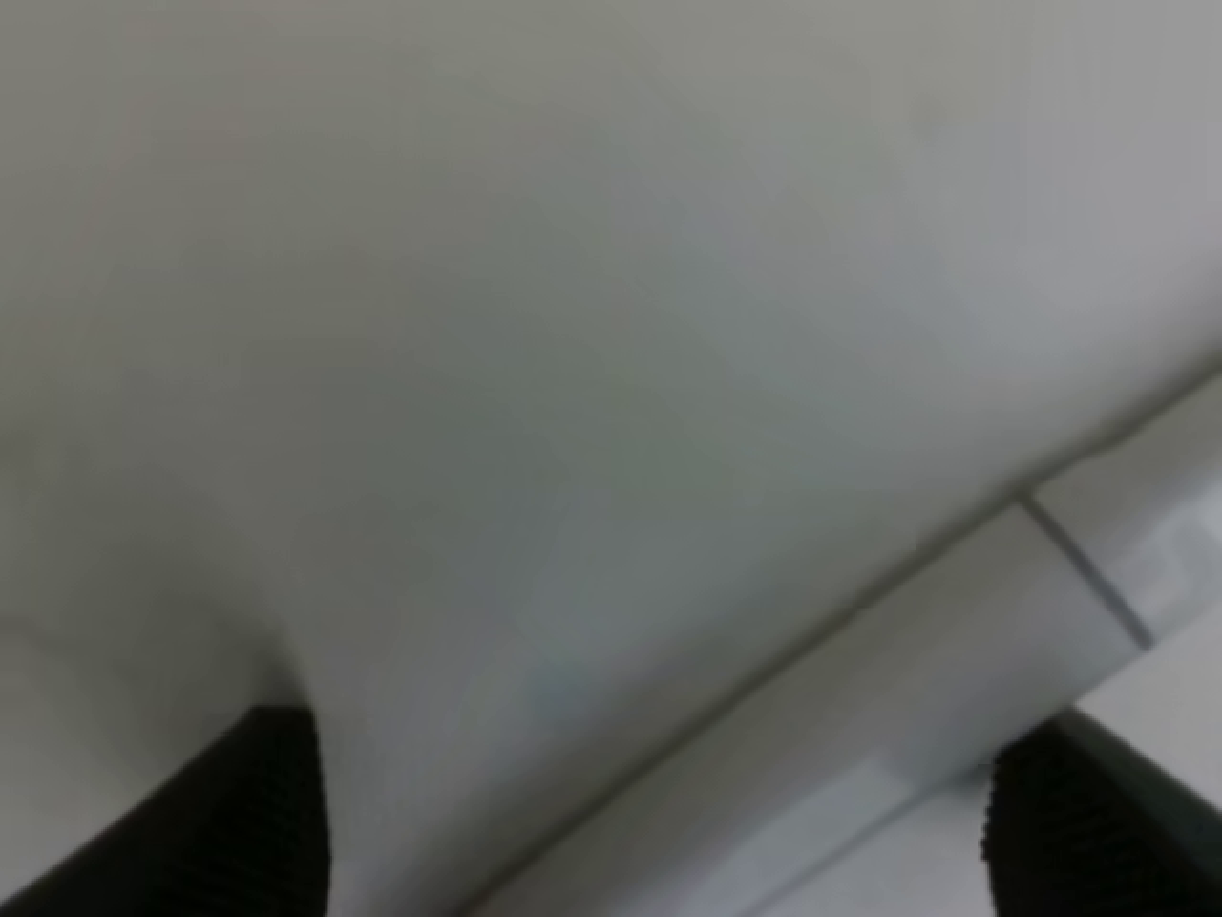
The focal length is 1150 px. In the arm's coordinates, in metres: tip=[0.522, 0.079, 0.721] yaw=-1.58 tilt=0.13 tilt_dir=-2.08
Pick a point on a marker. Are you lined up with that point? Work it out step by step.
Marker: at (898, 717)
Going straight down, the gripper lands at: (649, 733)
Offset right in the image ≈ 0.027 m
Offset up in the image ≈ 0.000 m
Image right, in the arm's axes = (cos(yaw), sin(yaw)) = (cos(-1.58), sin(-1.58)) = (-0.009, -1.000)
Image up, in the arm's axes = (-sin(yaw), cos(yaw)) = (1.000, -0.009)
Move = offset right × image right + offset up × image up = 0.027 × (-0.009, -1.000) + 0.000 × (1.000, -0.009) = (0.000, -0.027) m
Target = tip + move = (0.522, 0.079) + (0.000, -0.027) = (0.522, 0.052) m
Length of the move = √(0.000² + (-0.027)²) = 0.027 m
Lined up (within 0.02 m)? 0.027 ≥ 0.02, so no
